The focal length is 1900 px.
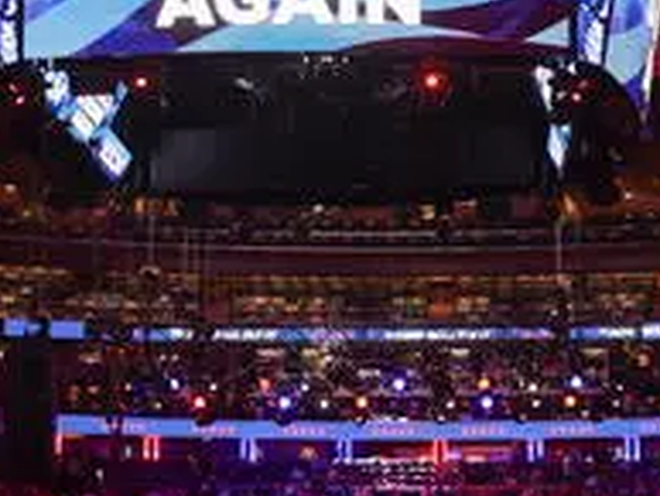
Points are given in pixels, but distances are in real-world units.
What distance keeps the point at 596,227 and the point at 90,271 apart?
13.8m

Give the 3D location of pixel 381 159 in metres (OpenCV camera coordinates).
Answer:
(0.55, -0.96, 20.41)

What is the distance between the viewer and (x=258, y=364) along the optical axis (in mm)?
53089

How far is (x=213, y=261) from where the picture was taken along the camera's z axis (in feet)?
169

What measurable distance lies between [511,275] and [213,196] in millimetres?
32408

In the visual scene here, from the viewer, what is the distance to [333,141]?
66.8ft

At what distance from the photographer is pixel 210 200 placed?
69.5 ft

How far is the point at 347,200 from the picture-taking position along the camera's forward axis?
20808mm

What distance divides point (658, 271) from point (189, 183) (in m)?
32.7

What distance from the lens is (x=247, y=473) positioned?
51.2 m

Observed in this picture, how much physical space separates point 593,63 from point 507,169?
2655 mm

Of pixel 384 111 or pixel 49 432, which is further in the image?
pixel 49 432

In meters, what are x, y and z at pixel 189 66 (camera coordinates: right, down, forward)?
(-1.29, -1.67, 17.50)

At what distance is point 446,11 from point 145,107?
422 cm

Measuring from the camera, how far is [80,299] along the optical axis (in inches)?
2037

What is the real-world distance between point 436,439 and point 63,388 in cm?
1028

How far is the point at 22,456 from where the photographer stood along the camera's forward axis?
86.0 ft

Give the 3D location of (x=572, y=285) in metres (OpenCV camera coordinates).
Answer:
(6.64, 1.03, 51.81)

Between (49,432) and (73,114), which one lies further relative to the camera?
(49,432)

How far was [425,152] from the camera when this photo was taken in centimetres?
2039
